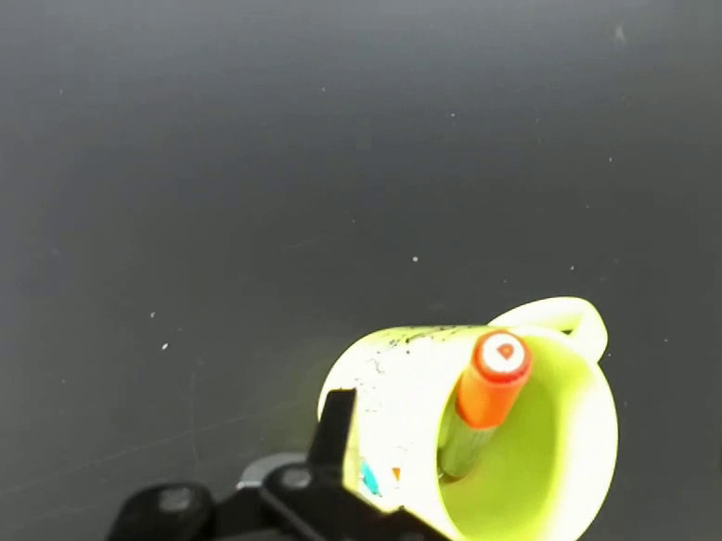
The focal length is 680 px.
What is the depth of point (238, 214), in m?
0.28
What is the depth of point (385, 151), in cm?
31.6
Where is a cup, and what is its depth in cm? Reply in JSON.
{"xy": [516, 511], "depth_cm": 27.3}
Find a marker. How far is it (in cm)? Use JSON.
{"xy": [496, 374], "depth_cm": 19.4}
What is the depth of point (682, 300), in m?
0.43
